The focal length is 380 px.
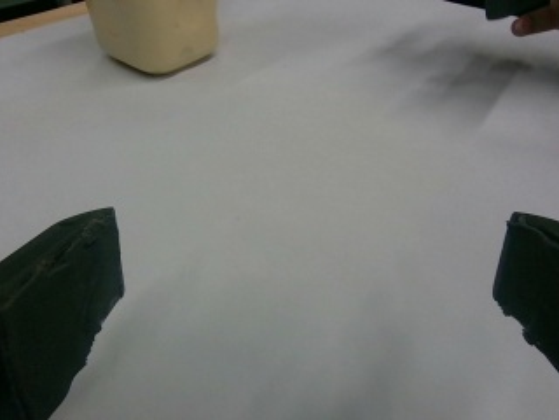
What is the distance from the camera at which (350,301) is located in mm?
172

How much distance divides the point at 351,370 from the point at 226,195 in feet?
0.374

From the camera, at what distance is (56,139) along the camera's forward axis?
0.244m

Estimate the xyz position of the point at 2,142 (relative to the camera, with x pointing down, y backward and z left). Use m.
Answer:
(-0.043, -0.238, 0.178)

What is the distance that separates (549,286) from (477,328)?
10.6 centimetres

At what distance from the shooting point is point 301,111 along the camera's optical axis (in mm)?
284

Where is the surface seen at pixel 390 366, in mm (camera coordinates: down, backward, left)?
(63, -152, -44)

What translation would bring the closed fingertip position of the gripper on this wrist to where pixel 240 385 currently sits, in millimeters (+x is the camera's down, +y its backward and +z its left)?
(65, -31, 23)

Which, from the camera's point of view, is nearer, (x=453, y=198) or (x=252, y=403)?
(x=252, y=403)

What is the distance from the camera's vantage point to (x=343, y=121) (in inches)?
10.91

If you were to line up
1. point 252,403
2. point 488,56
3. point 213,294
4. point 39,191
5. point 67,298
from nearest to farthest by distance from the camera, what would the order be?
point 67,298 → point 252,403 → point 213,294 → point 39,191 → point 488,56

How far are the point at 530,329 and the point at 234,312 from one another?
11.3 cm

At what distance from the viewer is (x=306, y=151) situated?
25.0cm

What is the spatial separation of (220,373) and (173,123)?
0.586 ft

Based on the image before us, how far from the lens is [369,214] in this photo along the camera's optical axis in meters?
0.212

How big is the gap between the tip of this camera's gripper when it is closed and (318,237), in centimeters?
8.8

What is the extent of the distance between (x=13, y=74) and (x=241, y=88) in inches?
7.33

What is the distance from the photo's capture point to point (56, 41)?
34.9cm

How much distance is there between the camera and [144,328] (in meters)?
0.157

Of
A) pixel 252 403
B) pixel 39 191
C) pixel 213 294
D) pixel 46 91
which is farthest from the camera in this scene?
pixel 46 91

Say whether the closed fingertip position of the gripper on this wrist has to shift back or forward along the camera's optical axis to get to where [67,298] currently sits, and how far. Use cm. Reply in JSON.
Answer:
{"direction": "back", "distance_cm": 4.4}

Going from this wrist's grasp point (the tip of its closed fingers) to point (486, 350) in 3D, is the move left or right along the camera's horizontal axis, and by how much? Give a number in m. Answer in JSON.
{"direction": "right", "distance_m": 0.079}

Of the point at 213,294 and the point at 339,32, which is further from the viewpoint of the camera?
the point at 339,32

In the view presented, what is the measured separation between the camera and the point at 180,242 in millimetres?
190

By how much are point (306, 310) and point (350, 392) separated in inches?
1.47

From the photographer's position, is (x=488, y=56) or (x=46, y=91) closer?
(x=46, y=91)

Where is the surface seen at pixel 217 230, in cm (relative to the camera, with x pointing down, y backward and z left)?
(1.0, -19.7, 3.2)
